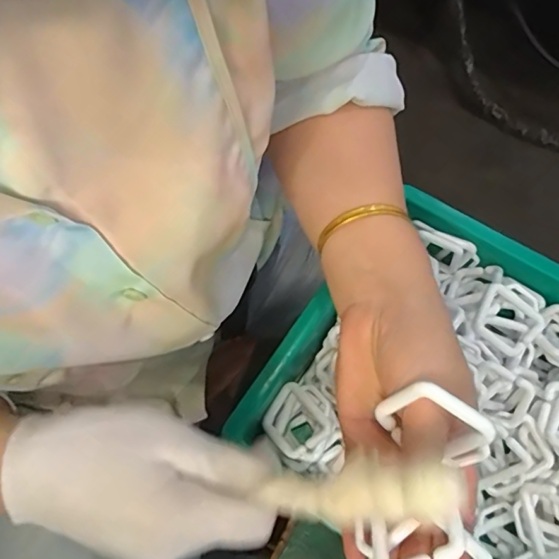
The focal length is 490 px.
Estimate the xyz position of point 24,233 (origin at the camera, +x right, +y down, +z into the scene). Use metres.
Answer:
(-0.113, -0.020, 0.231)

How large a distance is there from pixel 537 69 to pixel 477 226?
4.158ft

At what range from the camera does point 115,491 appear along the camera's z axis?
0.224 meters

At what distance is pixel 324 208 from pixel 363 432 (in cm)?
13.8

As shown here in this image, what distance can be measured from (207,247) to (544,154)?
4.747ft

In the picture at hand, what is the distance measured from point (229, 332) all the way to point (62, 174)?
0.263 m

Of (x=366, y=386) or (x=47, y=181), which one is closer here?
(x=47, y=181)

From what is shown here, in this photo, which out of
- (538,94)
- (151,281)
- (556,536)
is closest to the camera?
(151,281)

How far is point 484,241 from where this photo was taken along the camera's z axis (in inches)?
15.85

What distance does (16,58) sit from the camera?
7.04 inches

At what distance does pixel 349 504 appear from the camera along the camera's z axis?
0.665 feet

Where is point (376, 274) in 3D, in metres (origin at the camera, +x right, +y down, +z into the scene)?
(0.056, -0.003, 0.278)

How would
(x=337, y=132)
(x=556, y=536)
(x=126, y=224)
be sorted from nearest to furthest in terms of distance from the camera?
(x=126, y=224)
(x=337, y=132)
(x=556, y=536)

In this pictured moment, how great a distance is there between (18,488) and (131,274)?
111mm

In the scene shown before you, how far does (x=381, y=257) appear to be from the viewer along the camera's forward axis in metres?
0.283

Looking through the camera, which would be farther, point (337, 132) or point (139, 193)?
point (337, 132)

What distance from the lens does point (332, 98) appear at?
0.310 m

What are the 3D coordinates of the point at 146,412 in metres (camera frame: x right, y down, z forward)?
(-0.066, 0.067, 0.250)

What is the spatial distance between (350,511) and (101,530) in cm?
11.8

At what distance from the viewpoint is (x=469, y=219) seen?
0.406 meters

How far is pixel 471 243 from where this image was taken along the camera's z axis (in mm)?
406

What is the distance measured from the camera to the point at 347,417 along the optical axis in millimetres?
274

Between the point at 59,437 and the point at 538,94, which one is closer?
the point at 59,437
